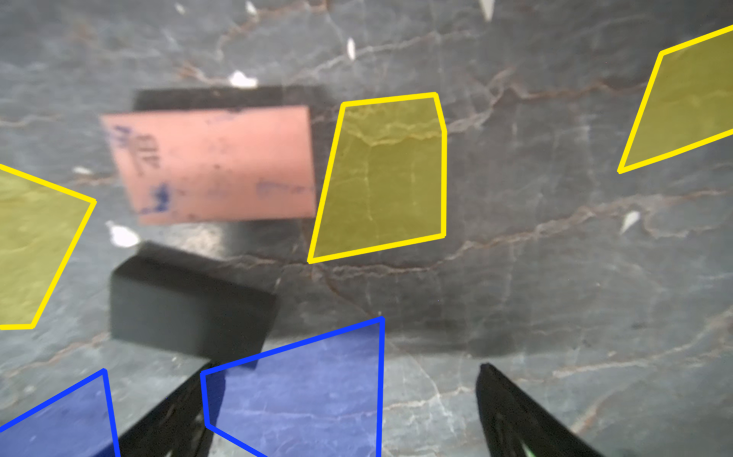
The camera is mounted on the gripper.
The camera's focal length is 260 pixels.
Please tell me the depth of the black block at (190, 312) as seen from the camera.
Roughly 0.077 m.

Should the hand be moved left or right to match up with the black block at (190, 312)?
Going by the photo, left.

